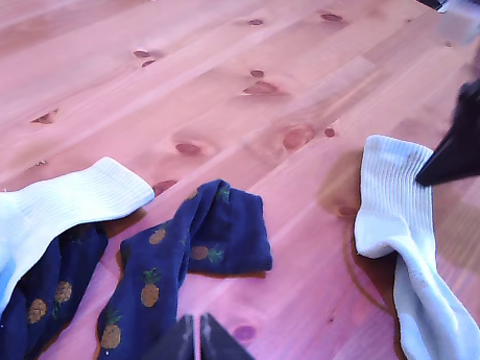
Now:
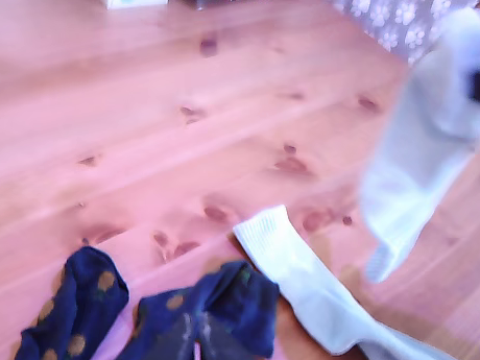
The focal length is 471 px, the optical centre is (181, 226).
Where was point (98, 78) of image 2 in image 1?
[42, 37]
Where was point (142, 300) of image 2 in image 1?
[123, 242]
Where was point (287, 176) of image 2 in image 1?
[258, 100]
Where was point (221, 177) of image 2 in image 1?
[189, 112]
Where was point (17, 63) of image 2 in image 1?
out of view
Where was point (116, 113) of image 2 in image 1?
[66, 67]
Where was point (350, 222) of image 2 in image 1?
[332, 134]
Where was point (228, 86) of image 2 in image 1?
[181, 23]
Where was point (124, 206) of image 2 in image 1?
[90, 156]
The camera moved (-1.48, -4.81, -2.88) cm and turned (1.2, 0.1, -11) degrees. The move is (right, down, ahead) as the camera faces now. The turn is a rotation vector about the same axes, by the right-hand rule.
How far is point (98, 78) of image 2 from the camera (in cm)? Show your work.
Same point in image 1: (42, 37)
Lens distortion: small
Without the rotation = (42, 37) rotated by (-1.2, -0.1, 11) degrees = (80, 25)
Parallax in y = 25 − 78 = -53 px
Pixels from centre = 25 − 226 = -201 px
Depth = (focal length × move down − pixels from centre × move ahead) ÷ parallax = (471 × (-4.81) − (-201) × (-2.88)) ÷ (-53) = (-2265.51 − 578.88) ÷ (-53) = -2844.39 ÷ (-53) = 53.7 cm
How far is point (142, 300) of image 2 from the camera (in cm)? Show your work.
Same point in image 1: (123, 242)
Lens distortion: small
Without the rotation = (123, 242) rotated by (-1.2, -0.1, 11) degrees = (119, 240)
Parallax in y = 240 − 300 = -60 px
Pixels from centre = 240 − 226 = 14 px
Depth = (focal length × move down − pixels from centre × move ahead) ÷ parallax = (471 × (-4.81) − 14 × (-2.88)) ÷ (-60) = (-2265.51 − (-40.32)) ÷ (-60) = -2225.19 ÷ (-60) = 37.1 cm
